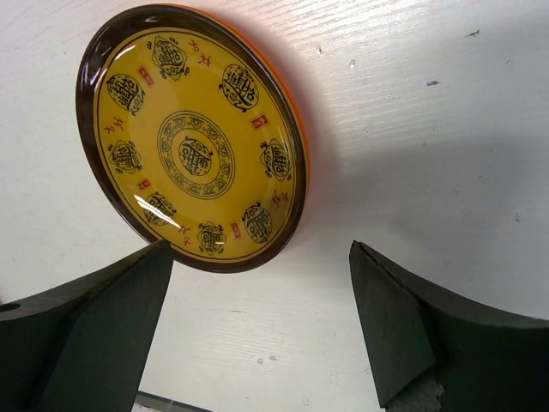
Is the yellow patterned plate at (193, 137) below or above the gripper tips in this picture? Above
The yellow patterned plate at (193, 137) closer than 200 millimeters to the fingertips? Yep
